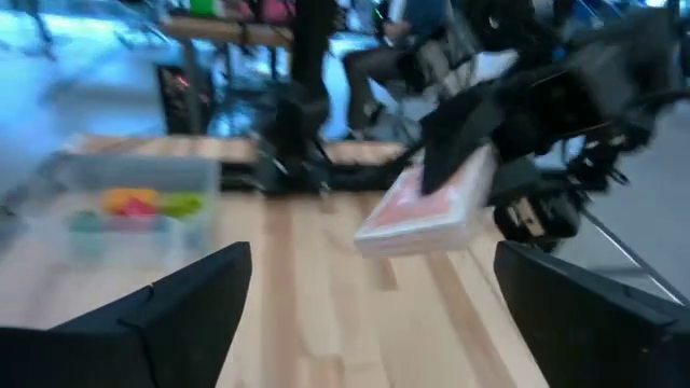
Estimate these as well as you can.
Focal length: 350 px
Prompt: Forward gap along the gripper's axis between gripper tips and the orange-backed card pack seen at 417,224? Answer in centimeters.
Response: The forward distance from the fingertips along the gripper's pointing direction to the orange-backed card pack seen at 417,224 is 7.9 centimeters.

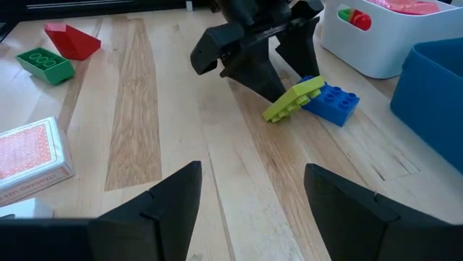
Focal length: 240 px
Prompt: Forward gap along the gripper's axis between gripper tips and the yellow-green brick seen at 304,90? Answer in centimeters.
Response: The forward distance from the fingertips along the gripper's pointing direction to the yellow-green brick seen at 304,90 is 12.3 centimeters.

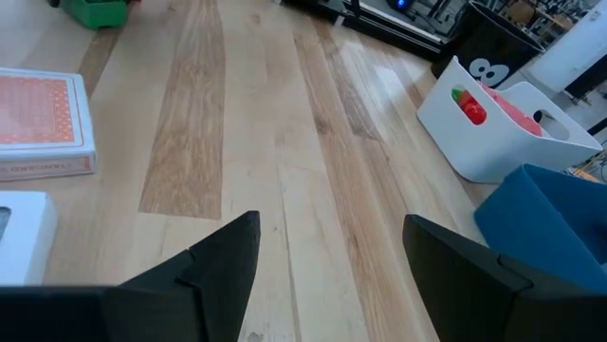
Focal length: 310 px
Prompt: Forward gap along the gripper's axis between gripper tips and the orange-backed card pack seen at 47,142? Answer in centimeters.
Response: The forward distance from the fingertips along the gripper's pointing direction to the orange-backed card pack seen at 47,142 is 5.6 centimeters.

